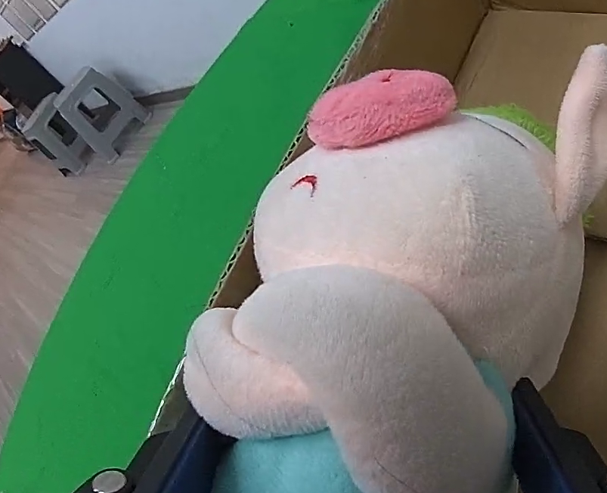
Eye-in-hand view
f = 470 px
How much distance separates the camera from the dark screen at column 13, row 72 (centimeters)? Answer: 270.4
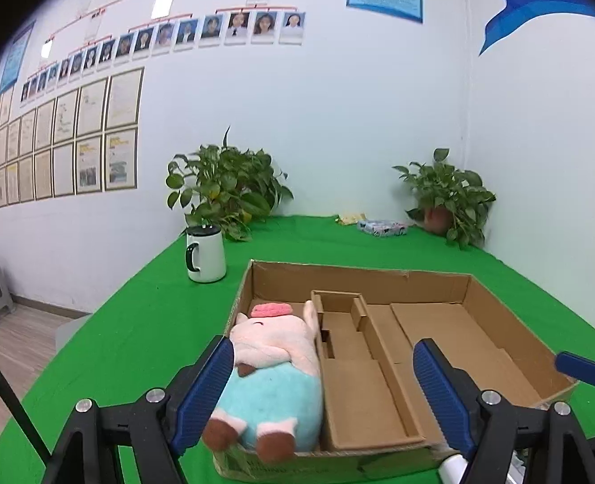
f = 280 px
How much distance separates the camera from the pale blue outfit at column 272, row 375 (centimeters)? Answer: 20.3
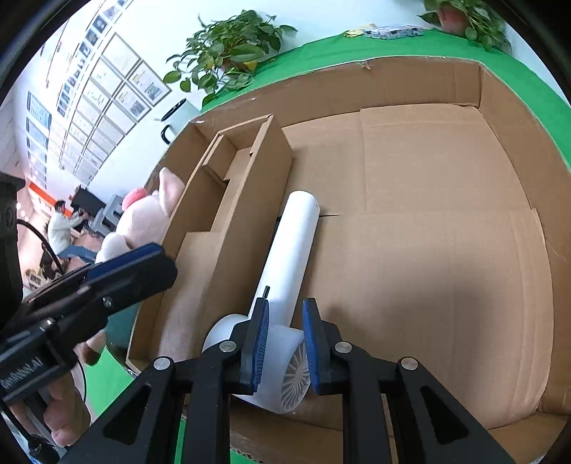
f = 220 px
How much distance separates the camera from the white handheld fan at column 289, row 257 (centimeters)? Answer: 15.4
